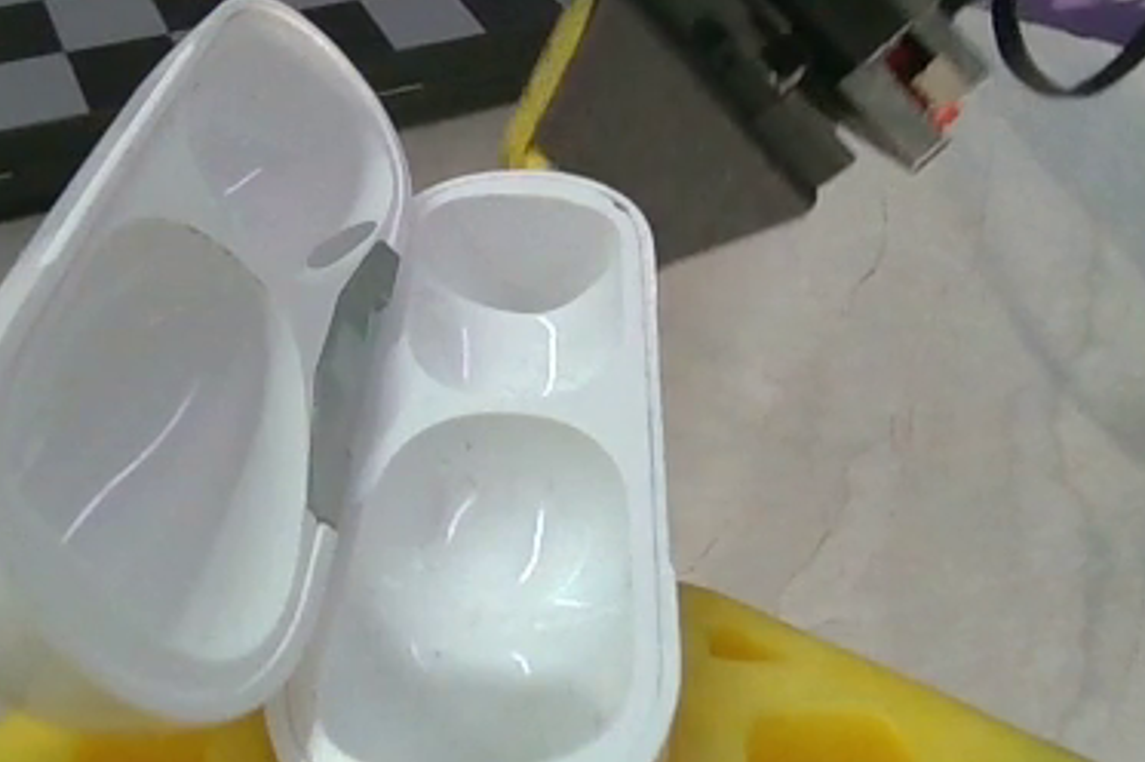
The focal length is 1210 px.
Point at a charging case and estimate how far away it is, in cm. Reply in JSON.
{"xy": [290, 437], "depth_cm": 7.0}
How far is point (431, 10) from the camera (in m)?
0.499
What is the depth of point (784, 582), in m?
0.353
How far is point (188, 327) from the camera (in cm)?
6.8
